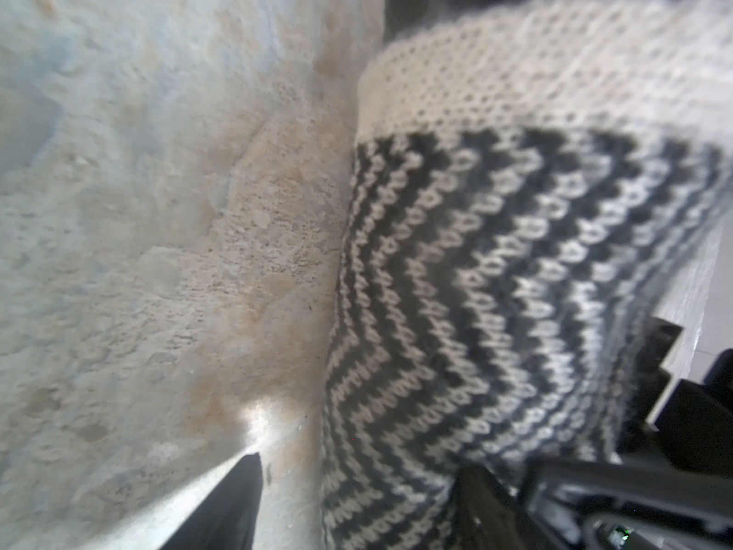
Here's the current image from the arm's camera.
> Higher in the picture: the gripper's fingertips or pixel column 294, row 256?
pixel column 294, row 256
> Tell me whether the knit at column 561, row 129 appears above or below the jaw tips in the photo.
above
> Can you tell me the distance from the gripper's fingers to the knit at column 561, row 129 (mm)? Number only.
93
